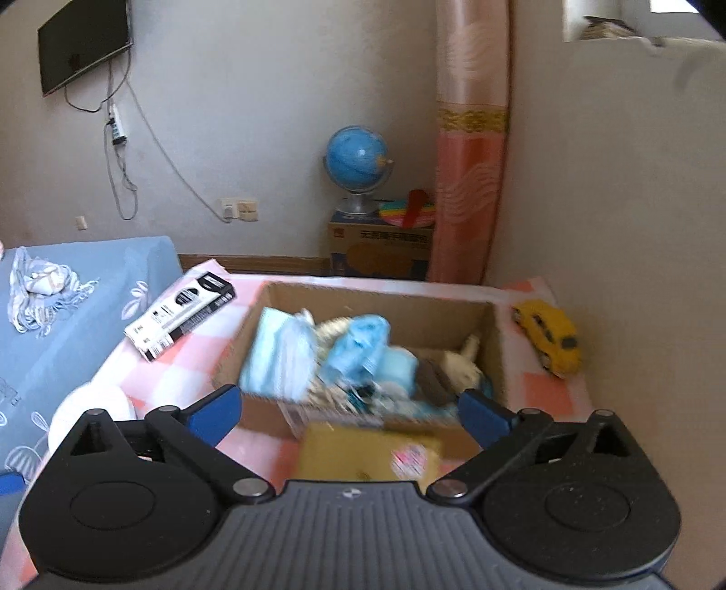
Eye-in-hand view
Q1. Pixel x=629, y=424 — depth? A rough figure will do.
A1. It's 21 centimetres away.

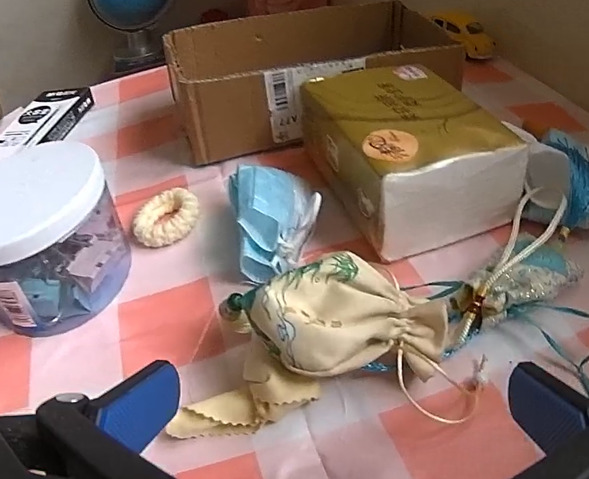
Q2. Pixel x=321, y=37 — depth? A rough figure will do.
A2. It's 46 centimetres away.

